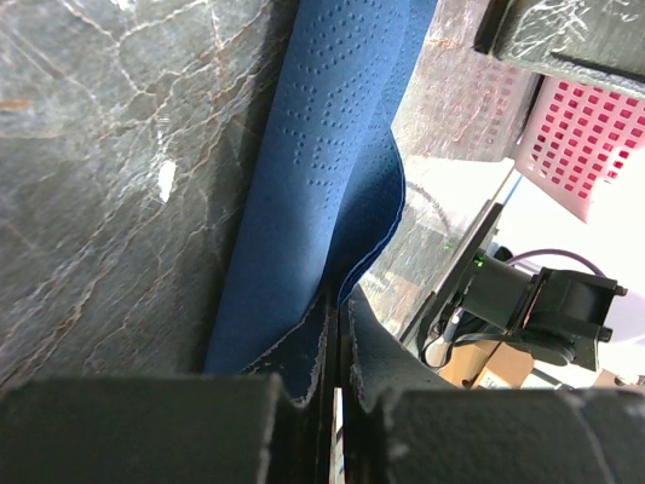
depth reading for the spot at pixel 202,156: 8.9 cm
farther target (the spot at pixel 323,137, the spot at pixel 435,222): the spot at pixel 435,222
range offset the spot at pixel 620,215 behind the spot at pixel 68,213: 33.5 cm
relative depth the spot at pixel 403,65 wrt the spot at pixel 61,444: 8.3 cm
the spot at pixel 61,444 distance from the spot at pixel 323,137: 7.0 cm
